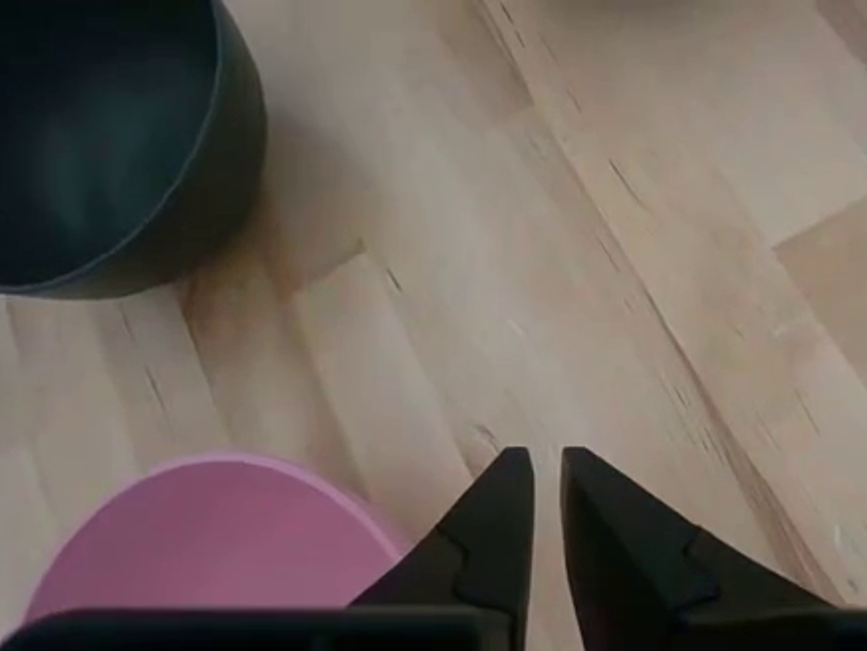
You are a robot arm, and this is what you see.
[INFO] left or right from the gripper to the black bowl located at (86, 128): left
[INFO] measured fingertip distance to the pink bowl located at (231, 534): 163 mm
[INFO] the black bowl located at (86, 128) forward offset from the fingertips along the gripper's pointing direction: 216 mm
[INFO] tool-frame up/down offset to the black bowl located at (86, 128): up 53 mm
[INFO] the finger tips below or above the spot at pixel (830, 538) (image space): above
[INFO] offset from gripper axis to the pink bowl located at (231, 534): left 104 mm, then down 82 mm
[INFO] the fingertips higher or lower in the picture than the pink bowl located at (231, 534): higher
